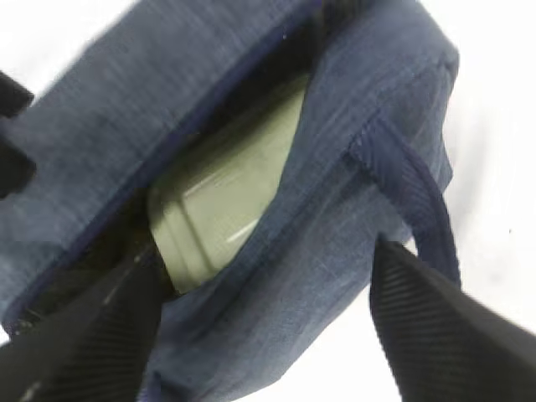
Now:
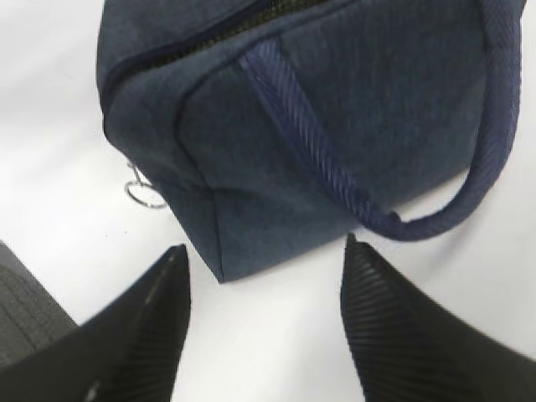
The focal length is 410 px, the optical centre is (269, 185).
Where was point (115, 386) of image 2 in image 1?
on the gripper
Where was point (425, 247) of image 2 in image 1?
hidden
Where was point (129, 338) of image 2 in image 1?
on the gripper
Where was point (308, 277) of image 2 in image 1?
[297, 364]
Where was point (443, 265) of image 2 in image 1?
hidden
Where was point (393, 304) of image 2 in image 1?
on the gripper
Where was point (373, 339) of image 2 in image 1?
on the gripper
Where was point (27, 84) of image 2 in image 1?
out of view
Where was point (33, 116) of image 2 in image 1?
out of view
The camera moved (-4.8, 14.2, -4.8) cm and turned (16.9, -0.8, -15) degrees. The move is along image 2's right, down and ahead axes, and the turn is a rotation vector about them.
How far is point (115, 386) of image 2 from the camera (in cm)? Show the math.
Same point in image 1: it moves with the camera, so can't triangulate
Depth: about 6.2 cm
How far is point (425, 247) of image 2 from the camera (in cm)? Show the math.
Same point in image 1: hidden, so can't triangulate
Depth: about 29.1 cm
